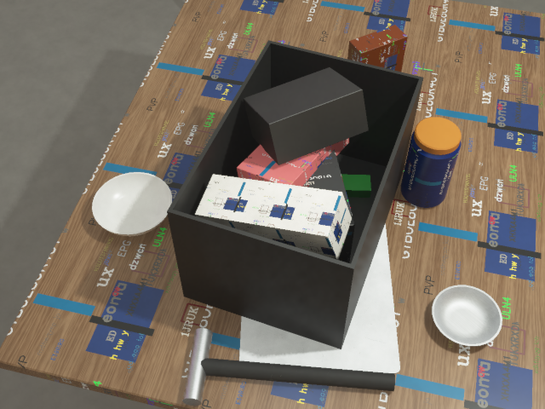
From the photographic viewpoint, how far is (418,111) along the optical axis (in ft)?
4.505

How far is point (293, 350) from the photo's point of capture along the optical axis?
105.5cm

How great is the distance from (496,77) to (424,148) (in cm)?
41.6

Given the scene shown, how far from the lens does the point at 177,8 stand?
2591 millimetres

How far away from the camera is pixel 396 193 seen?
1245mm

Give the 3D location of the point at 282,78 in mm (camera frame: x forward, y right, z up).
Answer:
(1206, 17, 215)

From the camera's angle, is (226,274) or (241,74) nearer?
(226,274)

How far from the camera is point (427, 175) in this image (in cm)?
115.4

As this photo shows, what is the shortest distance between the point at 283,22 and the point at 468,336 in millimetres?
813

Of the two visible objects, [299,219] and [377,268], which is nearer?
[299,219]

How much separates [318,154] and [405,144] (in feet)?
0.550

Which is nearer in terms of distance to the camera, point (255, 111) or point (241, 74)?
point (255, 111)

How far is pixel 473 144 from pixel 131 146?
638 mm

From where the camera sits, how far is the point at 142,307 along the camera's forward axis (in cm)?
110.5

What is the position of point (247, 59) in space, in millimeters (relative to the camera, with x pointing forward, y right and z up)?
(1470, -52, 303)

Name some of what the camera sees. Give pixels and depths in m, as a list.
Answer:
- block (357, 185): 1.224 m

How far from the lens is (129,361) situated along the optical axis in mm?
1048

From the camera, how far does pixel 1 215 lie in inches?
78.74
